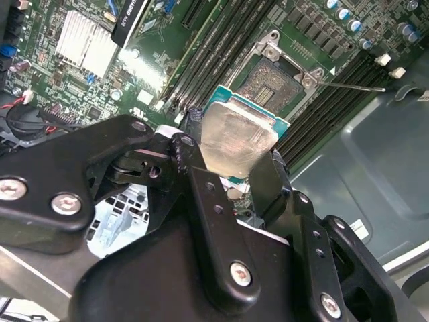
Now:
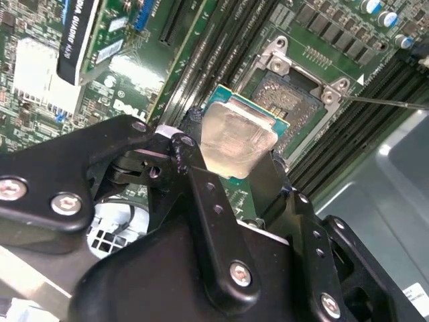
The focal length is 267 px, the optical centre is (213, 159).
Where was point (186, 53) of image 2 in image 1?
[202, 35]
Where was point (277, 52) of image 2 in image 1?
[270, 42]
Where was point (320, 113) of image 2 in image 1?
[300, 94]
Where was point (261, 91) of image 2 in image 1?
[255, 72]
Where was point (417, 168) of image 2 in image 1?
[369, 142]
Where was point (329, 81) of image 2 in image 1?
[309, 69]
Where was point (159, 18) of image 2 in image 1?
[182, 6]
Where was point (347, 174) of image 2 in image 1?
[319, 147]
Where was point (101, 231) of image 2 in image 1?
hidden
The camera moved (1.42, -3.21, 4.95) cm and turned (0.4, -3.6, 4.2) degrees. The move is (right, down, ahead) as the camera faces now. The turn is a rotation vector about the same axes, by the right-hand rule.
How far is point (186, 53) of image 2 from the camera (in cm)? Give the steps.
In image 1: (202, 35)
Lens distortion: small
Corrected for the turn = (202, 35) rotated by (-0.4, 3.6, -4.2) degrees = (210, 38)
Disparity in x = 210 - 186 = 24 px
Pixels from centre = 210 - 213 = -3 px
Depth = (focal length * move right - pixels from centre * move ahead) / disparity = (267 * 1.42 - (-3) * 4.95) / 24 = (379.14 - (-14.85)) / 24 = 393.99 / 24 = 16.4 cm
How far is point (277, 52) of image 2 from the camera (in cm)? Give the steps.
In image 1: (270, 42)
Lens distortion: small
Corrected for the turn = (270, 42) rotated by (-0.4, 3.6, -4.2) degrees = (279, 38)
Disparity in y = 38 - 52 = -14 px
Pixels from centre = 38 - 159 = -121 px
Depth = (focal length * move down - pixels from centre * move ahead) / disparity = (267 * (-3.21) - (-121) * 4.95) / (-14) = (-857.07 - (-598.95)) / (-14) = -258.12 / (-14) = 18.4 cm
